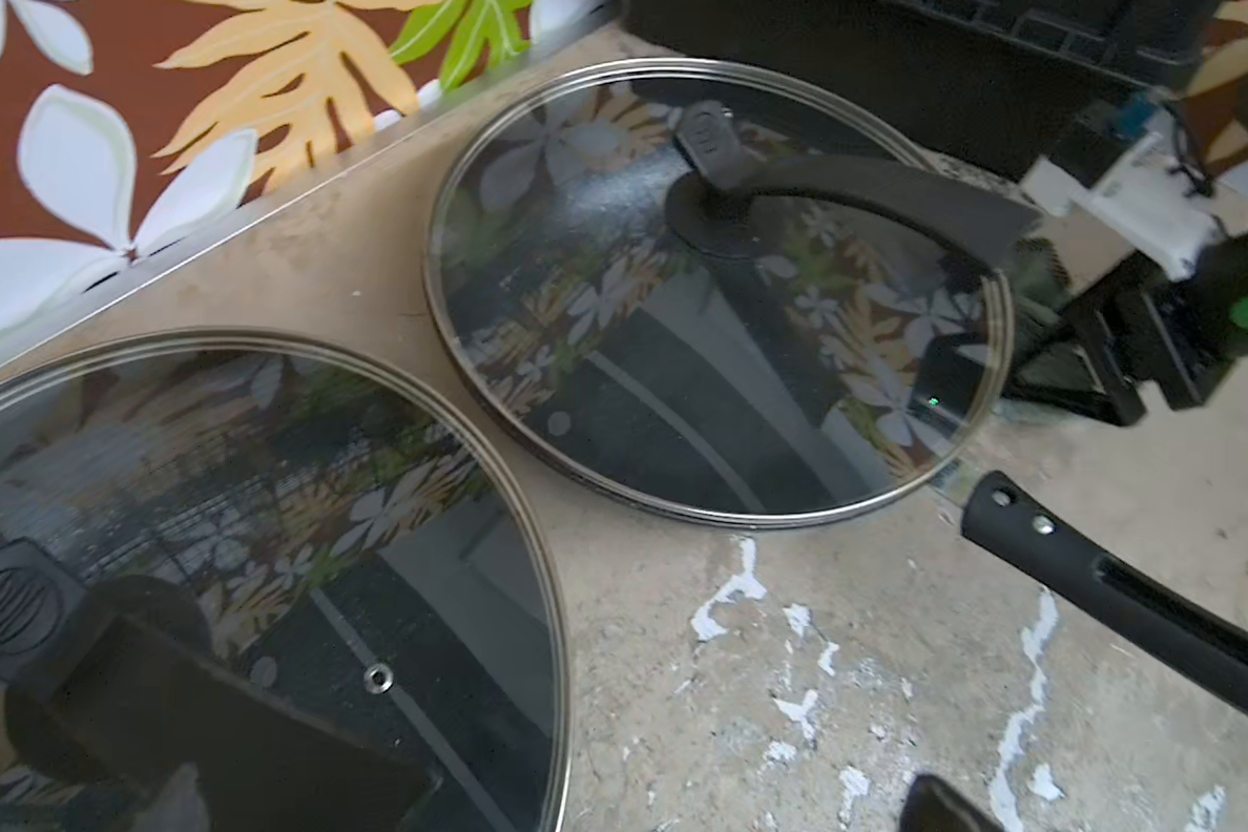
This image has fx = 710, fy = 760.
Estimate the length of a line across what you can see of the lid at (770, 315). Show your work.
Real size ~ 29.7 cm
Opposite edges: (450, 174), (985, 410)
Apparent size = sqrt((985 - 450)**2 + (410 - 174)**2) = 585 px
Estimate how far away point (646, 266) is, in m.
0.361
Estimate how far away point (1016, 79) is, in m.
0.502
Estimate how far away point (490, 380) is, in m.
0.329
